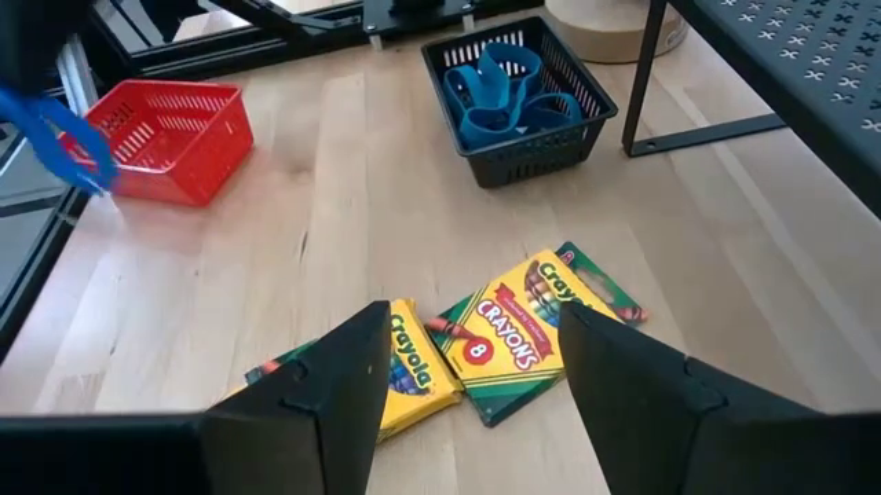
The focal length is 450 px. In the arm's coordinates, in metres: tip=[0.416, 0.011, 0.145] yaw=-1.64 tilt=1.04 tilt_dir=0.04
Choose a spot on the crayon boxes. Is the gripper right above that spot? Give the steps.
Crayon boxes: at (475, 345)
Going straight down, the gripper lands at: (514, 467)
Error right in the picture ≈ -0.017 m
Error up in the picture ≈ 0.065 m
Picture right, in the arm's axes = (cos(yaw), sin(yaw)) = (cos(-1.64), sin(-1.64)) = (-0.069, -0.998)
Picture up, in the arm's axes = (-sin(yaw), cos(yaw)) = (0.998, -0.069)
Move = error right × picture right + error up × picture up = -0.017 × (-0.069, -0.998) + 0.065 × (0.998, -0.069) = (0.066, 0.012) m
Goal = tip + move = (0.416, 0.011) + (0.066, 0.012) = (0.482, 0.023) m
Length of the move = √(0.066² + 0.012²) = 0.067 m
Lined up (within 0.02 m)? 0.067 ≥ 0.02, so no
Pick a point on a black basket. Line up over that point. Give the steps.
Black basket: at (516, 99)
Going straight down, the gripper lands at: (514, 467)
Error right in the picture ≈ 0.029 m
Error up in the picture ≈ 0.261 m
Picture right, in the arm's axes = (cos(yaw), sin(yaw)) = (cos(-1.64), sin(-1.64)) = (-0.069, -0.998)
Picture up, in the arm's axes = (-sin(yaw), cos(yaw)) = (0.998, -0.069)
Move = error right × picture right + error up × picture up = 0.029 × (-0.069, -0.998) + 0.261 × (0.998, -0.069) = (0.258, -0.047) m
Goal = tip + move = (0.416, 0.011) + (0.258, -0.047) = (0.674, -0.036) m
Length of the move = √(0.258² + (-0.047)²) = 0.262 m
Lined up already (within 0.02 m)? 0.262 ≥ 0.02, so no
